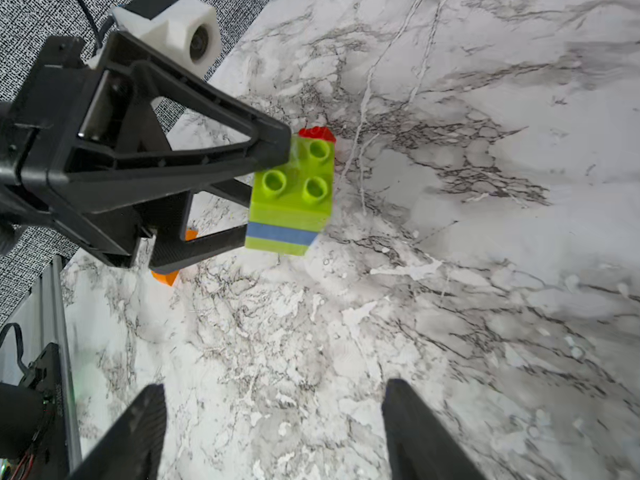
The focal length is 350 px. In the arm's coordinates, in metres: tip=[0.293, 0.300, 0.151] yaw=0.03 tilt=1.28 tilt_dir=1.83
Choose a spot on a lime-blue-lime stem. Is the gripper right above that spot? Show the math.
Lime-blue-lime stem: pixel (290, 196)
Going straight down, the gripper lands at: (433, 477)
Error right in the picture ≈ 0.005 m, ignoring height (the point only appears left of the landing spot because of the viewpoint)
Error up in the picture ≈ 0.072 m
Picture right, in the arm's axes = (cos(yaw), sin(yaw)) = (cos(0.03), sin(0.03)) = (1.000, 0.030)
Picture up, in the arm's axes = (-sin(yaw), cos(yaw)) = (-0.030, 1.000)
Move = error right * picture right + error up * picture up = 0.005 * (1.000, 0.030) + 0.072 * (-0.030, 1.000) = (0.003, 0.072) m
Target = tip + move = (0.293, 0.300) + (0.003, 0.072) = (0.296, 0.372) m
Length of the move = sqrt(0.003^2 + 0.072^2) = 0.072 m
Lined up (within 0.02 m)? 0.072 >= 0.02, so no
